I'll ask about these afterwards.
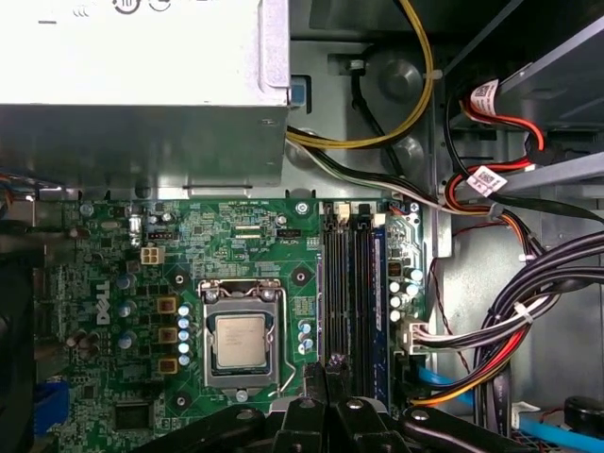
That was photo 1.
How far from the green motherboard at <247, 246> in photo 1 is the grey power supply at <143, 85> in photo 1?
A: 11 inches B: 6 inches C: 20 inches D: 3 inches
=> B
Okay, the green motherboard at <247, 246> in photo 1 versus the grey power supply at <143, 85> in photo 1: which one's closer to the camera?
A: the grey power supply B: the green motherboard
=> A
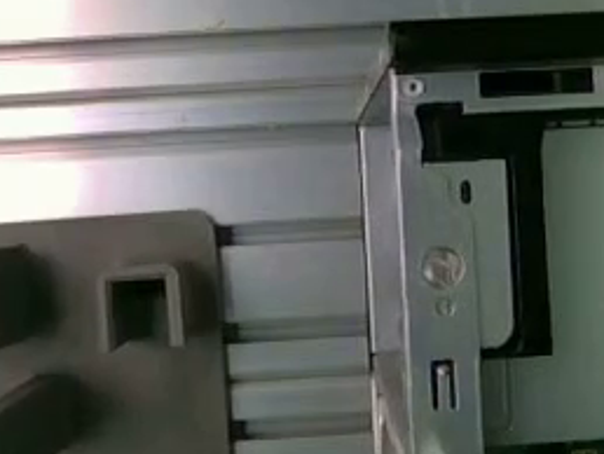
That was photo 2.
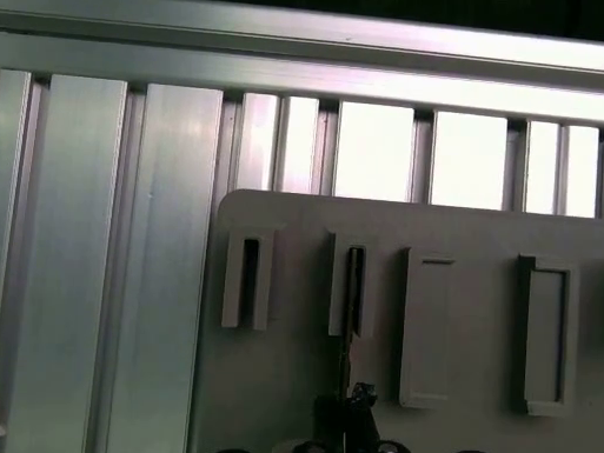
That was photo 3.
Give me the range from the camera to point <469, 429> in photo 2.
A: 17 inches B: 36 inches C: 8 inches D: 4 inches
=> C
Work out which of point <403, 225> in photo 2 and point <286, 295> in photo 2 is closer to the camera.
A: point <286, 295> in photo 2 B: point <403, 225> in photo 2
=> B
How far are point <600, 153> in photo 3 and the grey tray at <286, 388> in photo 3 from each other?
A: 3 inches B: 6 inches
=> B
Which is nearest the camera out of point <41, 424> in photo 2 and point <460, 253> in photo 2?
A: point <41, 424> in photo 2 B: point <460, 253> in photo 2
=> B
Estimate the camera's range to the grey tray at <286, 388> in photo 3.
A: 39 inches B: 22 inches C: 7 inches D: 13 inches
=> C
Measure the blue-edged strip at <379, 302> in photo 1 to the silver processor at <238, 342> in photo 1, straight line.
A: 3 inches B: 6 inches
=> A
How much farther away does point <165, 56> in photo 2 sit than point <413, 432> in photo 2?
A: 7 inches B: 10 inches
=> A
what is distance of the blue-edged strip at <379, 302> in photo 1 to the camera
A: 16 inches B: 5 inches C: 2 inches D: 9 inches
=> D
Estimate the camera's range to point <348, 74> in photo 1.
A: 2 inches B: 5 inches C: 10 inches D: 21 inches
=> C
